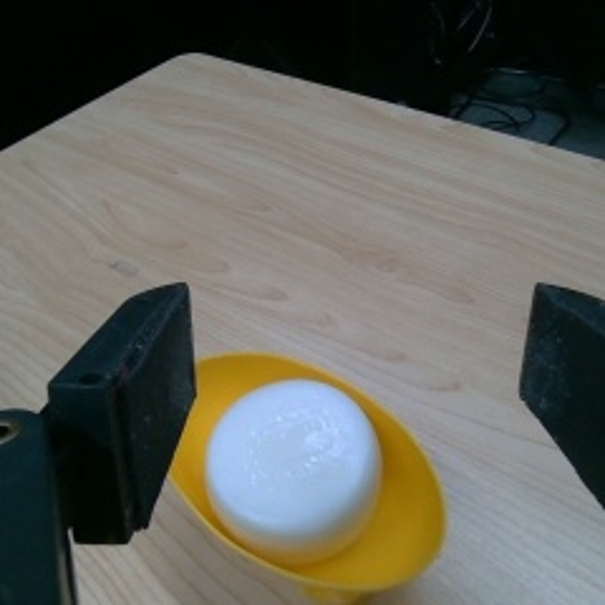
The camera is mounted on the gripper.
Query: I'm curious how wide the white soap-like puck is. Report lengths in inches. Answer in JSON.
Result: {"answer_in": 2.4}
